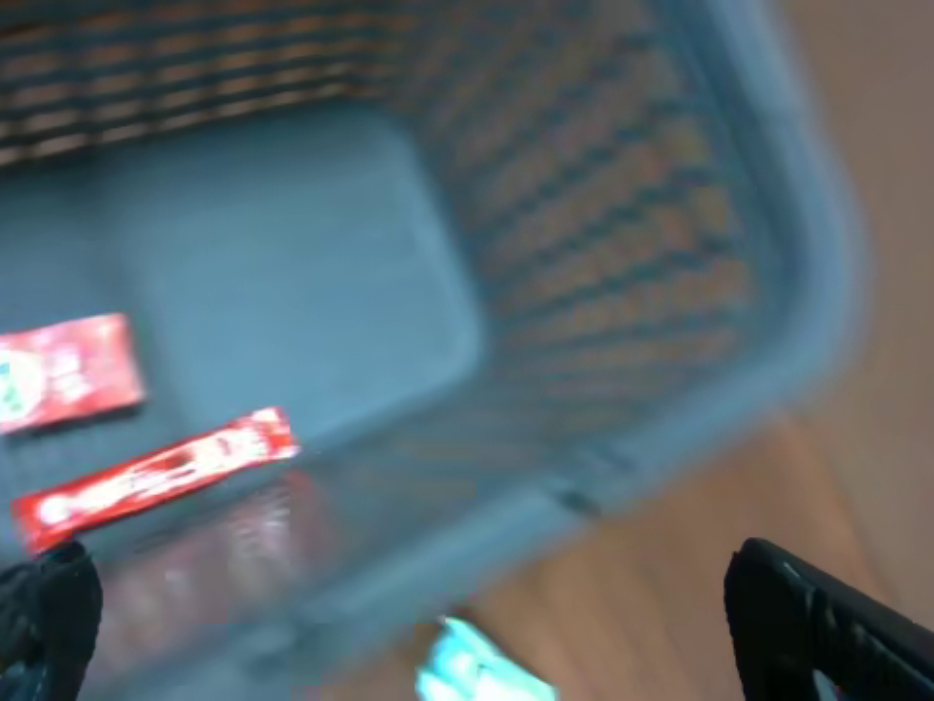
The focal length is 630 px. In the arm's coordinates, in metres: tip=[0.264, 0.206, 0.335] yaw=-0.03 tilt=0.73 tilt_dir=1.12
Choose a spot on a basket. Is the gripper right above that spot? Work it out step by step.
Basket: pixel (460, 224)
Where the gripper would land: (239, 504)
Error right in the picture: about 0.144 m
Error up in the picture: about 0.199 m
Picture right, in the arm's axes = (cos(yaw), sin(yaw)) = (cos(-0.03), sin(-0.03)) = (1.000, -0.030)
Picture up, in the arm's axes = (-sin(yaw), cos(yaw)) = (0.030, 1.000)
Move = error right * picture right + error up * picture up = 0.144 * (1.000, -0.030) + 0.199 * (0.030, 1.000) = (0.150, 0.195) m
Goal = tip + move = (0.264, 0.206) + (0.150, 0.195) = (0.414, 0.401) m
Distance to move = sqrt(0.150^2 + 0.195^2) = 0.246 m
Lined up (within 0.02 m)? 0.246 >= 0.02, so no
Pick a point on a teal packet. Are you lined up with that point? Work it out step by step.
Teal packet: pixel (467, 672)
Where the gripper would land: (239, 504)
Error right in the picture: about 0.155 m
Error up in the picture: about -0.110 m
Picture right, in the arm's axes = (cos(yaw), sin(yaw)) = (cos(-0.03), sin(-0.03)) = (1.000, -0.030)
Picture up, in the arm's axes = (-sin(yaw), cos(yaw)) = (0.030, 1.000)
Move = error right * picture right + error up * picture up = 0.155 * (1.000, -0.030) + (-0.110) * (0.030, 1.000) = (0.152, -0.115) m
Goal = tip + move = (0.264, 0.206) + (0.152, -0.115) = (0.416, 0.091) m
Distance to move = sqrt(0.152^2 + (-0.115)^2) = 0.191 m
Lined up (within 0.02 m)? 0.191 >= 0.02, so no
